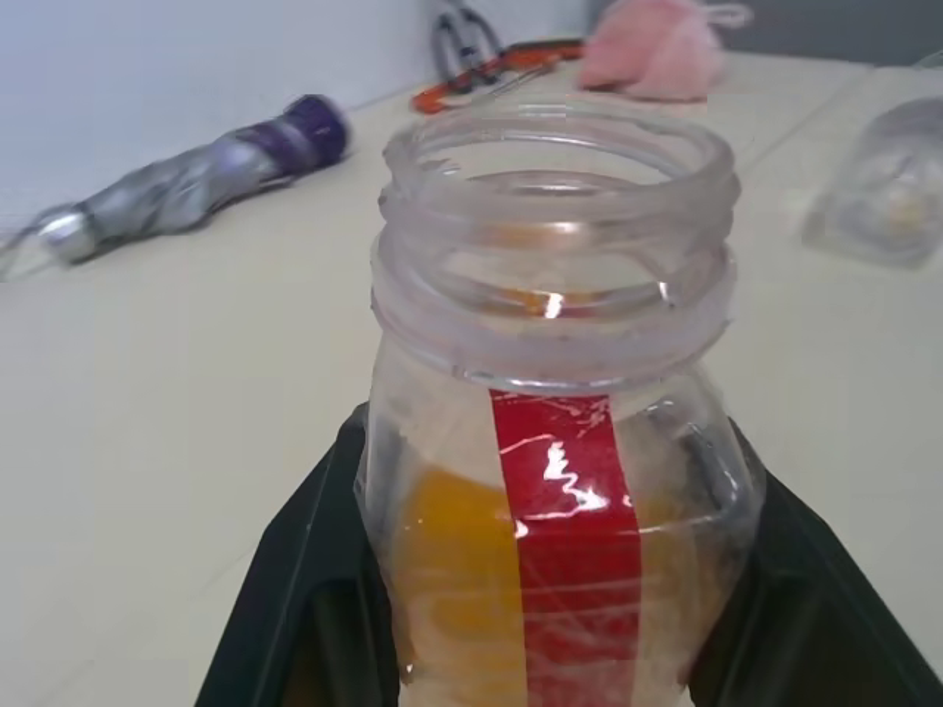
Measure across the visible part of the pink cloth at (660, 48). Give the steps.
Real size ≈ 13.0 cm
Opposite edges: (587, 41), (721, 55)
Size in the image = √((721 − 587)² + (55 − 41)²) = 135 px
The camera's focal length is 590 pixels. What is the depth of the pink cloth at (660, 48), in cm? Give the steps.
Distance from the camera = focal length × real size / size in the image = 590 × 13.0 / 135 = 56.8 cm
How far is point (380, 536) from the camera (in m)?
0.065
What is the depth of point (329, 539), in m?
0.063
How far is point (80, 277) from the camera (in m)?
0.376
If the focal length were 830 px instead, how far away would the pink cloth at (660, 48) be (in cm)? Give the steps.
Distance from the camera = focal length × real size / size in the image = 830 × 13.0 / 135 = 79.9 cm
